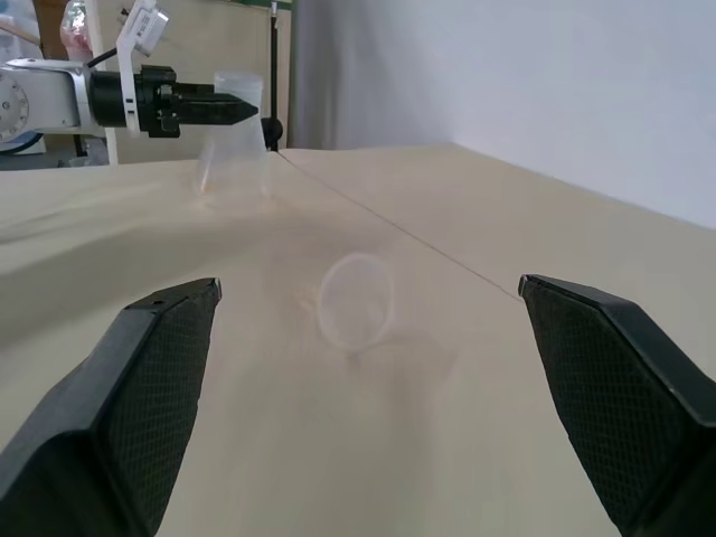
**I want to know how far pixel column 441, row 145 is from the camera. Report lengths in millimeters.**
846 mm.

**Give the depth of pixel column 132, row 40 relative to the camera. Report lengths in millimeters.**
344 mm.

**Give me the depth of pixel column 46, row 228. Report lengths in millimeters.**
398 mm.

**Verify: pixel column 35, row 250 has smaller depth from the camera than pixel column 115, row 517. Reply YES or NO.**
NO.

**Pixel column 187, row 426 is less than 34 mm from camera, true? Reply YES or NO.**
NO.

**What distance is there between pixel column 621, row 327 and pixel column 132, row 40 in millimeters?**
396 mm.

